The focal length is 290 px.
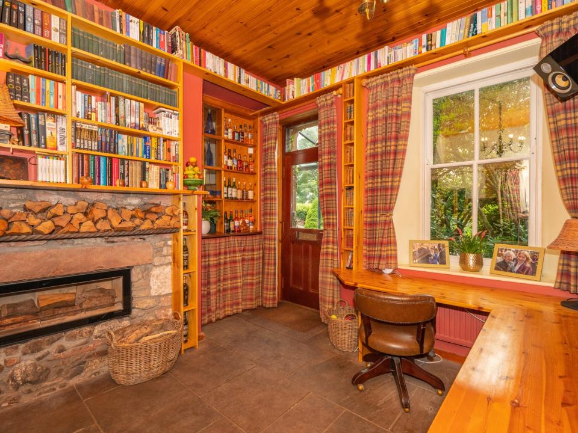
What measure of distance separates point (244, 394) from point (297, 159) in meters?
2.89

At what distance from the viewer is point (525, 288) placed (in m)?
2.32

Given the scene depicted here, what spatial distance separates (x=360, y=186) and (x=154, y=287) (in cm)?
231

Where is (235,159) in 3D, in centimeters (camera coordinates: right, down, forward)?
(-75, -80, 402)

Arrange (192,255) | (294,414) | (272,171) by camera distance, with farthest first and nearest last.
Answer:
1. (272,171)
2. (192,255)
3. (294,414)

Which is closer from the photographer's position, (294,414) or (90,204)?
(294,414)

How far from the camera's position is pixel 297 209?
4121 mm

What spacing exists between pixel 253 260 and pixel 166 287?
4.53ft

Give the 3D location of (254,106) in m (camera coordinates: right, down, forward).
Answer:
(-0.50, -1.59, 4.18)

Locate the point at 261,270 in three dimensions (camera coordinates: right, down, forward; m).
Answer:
(-0.39, 0.76, 4.06)

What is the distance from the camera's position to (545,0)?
2156 millimetres

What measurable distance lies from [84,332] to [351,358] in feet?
7.35

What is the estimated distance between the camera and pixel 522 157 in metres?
2.52

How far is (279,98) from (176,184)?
202 centimetres

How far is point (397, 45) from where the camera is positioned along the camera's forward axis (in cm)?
293

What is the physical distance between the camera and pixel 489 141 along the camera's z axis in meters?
2.72

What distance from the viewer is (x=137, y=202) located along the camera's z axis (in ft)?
8.52

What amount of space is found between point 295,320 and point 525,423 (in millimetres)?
2786

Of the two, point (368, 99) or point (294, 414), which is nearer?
point (294, 414)

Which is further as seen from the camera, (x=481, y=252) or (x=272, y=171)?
(x=272, y=171)

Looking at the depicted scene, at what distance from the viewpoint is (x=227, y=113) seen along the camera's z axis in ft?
13.0

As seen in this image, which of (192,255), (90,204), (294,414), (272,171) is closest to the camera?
(294,414)

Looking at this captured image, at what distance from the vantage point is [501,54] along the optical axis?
2.43 metres
